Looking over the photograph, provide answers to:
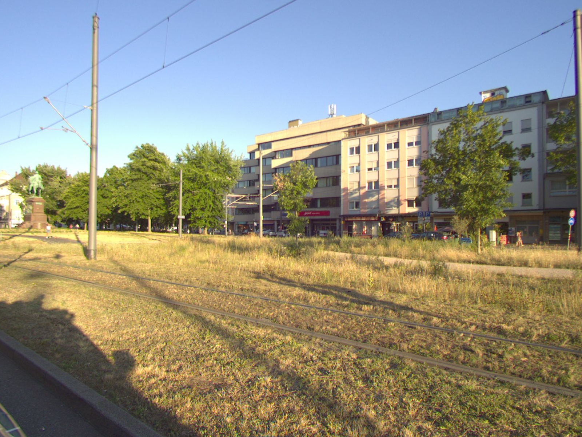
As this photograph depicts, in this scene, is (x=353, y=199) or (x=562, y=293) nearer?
(x=562, y=293)

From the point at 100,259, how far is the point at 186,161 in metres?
45.6

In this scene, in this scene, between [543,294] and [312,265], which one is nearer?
[543,294]

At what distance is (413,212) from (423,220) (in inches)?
423

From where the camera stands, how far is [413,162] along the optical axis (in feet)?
179

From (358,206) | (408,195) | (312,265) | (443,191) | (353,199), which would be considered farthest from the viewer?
(358,206)

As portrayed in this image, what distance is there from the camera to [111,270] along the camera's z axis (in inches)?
517

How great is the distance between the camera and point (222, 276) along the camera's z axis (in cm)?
1129

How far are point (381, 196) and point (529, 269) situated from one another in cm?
4483

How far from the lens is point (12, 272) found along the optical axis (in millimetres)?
11594

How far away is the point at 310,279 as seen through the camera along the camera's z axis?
1086cm

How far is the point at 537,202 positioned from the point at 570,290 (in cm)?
4329

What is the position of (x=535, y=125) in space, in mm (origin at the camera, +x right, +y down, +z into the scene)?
(29427, -10837, 45423)

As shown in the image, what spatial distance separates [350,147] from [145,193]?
36.4 meters

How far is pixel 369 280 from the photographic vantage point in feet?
34.5

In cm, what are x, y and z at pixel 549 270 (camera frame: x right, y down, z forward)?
(862, 170, 1264)

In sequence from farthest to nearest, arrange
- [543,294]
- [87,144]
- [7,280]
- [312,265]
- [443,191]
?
[443,191] > [87,144] > [312,265] > [7,280] > [543,294]

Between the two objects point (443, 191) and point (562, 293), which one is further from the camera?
point (443, 191)

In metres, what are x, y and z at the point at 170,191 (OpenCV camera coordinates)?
(-22.89, -5.08, 67.52)

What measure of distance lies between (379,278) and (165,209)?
62930mm

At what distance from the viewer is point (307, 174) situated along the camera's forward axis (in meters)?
17.0

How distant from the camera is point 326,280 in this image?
421 inches

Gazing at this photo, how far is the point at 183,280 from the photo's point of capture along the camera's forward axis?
10493mm
